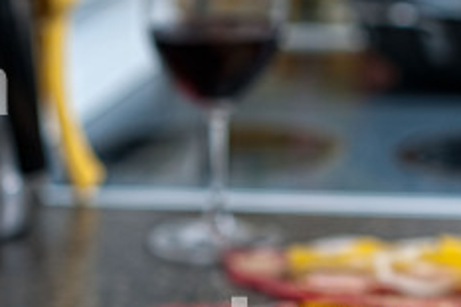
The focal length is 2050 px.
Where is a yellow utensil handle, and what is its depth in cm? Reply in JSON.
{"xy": [62, 109], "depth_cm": 126.0}
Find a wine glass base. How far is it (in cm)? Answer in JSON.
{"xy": [204, 240], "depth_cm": 115.9}
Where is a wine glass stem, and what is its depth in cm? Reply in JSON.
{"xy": [220, 171], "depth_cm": 116.4}
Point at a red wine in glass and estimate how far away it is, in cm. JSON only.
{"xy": [216, 54], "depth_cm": 109.9}
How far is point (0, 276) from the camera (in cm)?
111.0
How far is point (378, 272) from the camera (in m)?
1.06
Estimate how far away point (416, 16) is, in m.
1.50
